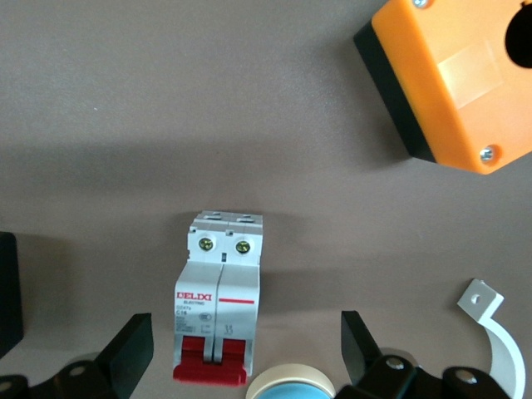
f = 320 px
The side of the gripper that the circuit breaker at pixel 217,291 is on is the left.
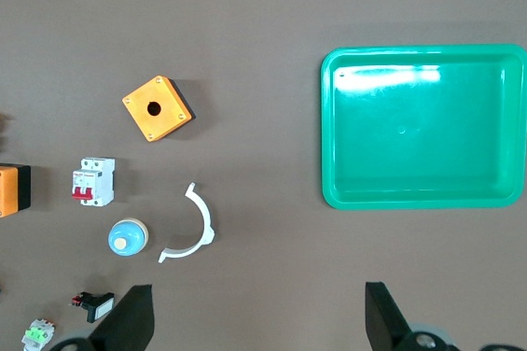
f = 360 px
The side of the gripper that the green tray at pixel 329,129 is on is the right.
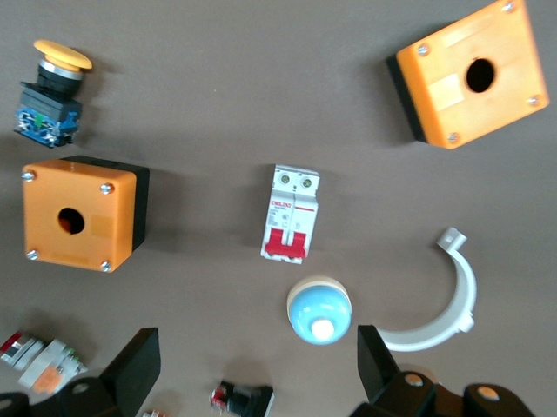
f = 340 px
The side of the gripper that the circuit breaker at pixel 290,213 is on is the right.
